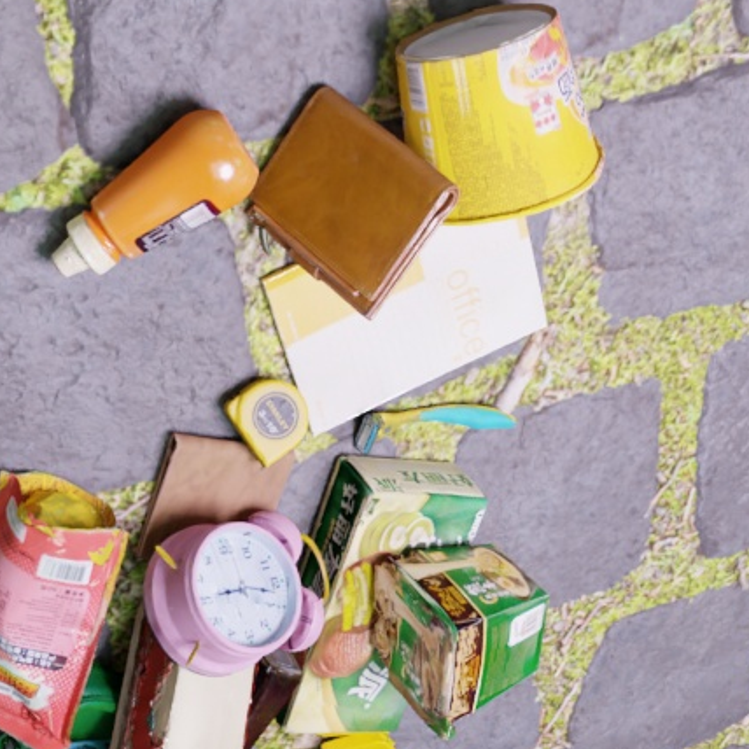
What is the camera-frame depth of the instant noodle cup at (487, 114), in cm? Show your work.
Opposite edges: (463, 14), (528, 215)
Actual span across the view ≈ 14.2 cm
Span in the image = sqrt((528 - 463)^2 + (215 - 14)^2) = 211 px
Focal length ≈ 1610 px
Depth = focal length * actual span / span in the image = 1610 * 14.2 / 211 = 108.4 cm
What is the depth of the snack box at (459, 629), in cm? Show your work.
Opposite edges: (447, 546), (447, 737)
Actual span across the view ≈ 15.0 cm
Span in the image = 737 - 546 = 191 px
Depth = focal length * actual span / span in the image = 1610 * 15.0 / 191 = 126.4 cm
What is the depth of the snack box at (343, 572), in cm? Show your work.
Opposite edges: (418, 459), (322, 736)
Actual span across the view ≈ 24.1 cm
Span in the image = sqrt((418 - 322)^2 + (736 - 459)^2) = 293 px
Depth = focal length * actual span / span in the image = 1610 * 24.1 / 293 = 132.4 cm
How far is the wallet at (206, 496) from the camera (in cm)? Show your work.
Opposite edges: (180, 432), (145, 560)
Actual span across the view ≈ 10.4 cm
Span in the image = sqrt((180 - 145)^2 + (560 - 432)^2) = 133 px
Depth = focal length * actual span / span in the image = 1610 * 10.4 / 133 = 125.9 cm
